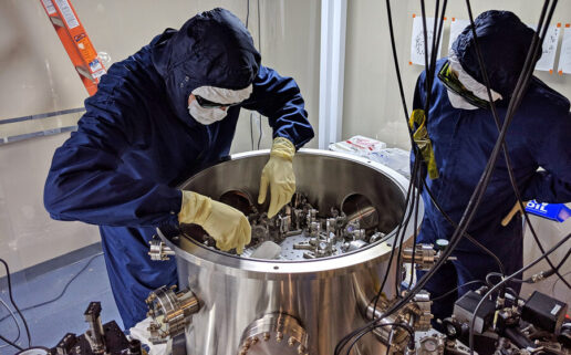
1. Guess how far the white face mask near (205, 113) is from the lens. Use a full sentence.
The white face mask near (205, 113) lies at roughly 1.89 meters from the camera.
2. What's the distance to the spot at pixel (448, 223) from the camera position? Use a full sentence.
Measured from the camera, the spot at pixel (448, 223) is 2.26 meters away.
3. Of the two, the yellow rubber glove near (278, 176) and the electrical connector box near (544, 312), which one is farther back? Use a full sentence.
Out of the yellow rubber glove near (278, 176) and the electrical connector box near (544, 312), the one further from the camera is the yellow rubber glove.
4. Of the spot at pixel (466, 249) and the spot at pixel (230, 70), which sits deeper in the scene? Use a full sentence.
In this photo, of the spot at pixel (466, 249) and the spot at pixel (230, 70), the more distant one is the spot at pixel (466, 249).
